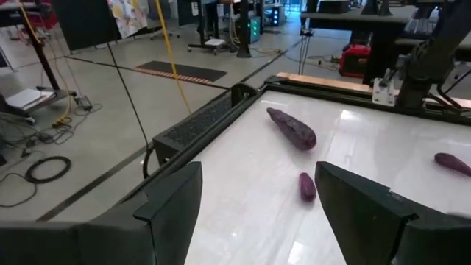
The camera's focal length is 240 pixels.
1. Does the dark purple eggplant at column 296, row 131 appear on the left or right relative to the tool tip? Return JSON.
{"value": "right"}
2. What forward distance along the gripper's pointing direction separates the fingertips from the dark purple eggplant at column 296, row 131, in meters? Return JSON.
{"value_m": 0.339}
